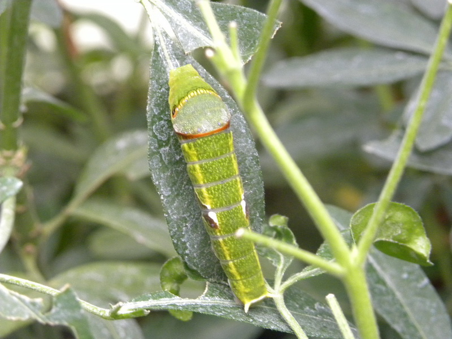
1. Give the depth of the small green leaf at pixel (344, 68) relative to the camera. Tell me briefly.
The small green leaf at pixel (344, 68) lies at roughly 0.212 m from the camera.
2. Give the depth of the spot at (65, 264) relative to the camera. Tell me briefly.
The spot at (65, 264) lies at roughly 0.259 m from the camera.
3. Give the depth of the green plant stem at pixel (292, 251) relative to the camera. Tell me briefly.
The green plant stem at pixel (292, 251) lies at roughly 0.109 m from the camera.
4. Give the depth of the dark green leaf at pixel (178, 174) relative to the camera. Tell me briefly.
The dark green leaf at pixel (178, 174) lies at roughly 0.139 m from the camera.
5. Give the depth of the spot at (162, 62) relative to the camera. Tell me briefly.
The spot at (162, 62) lies at roughly 0.139 m from the camera.
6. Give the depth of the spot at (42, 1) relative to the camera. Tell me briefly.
The spot at (42, 1) lies at roughly 0.192 m from the camera.
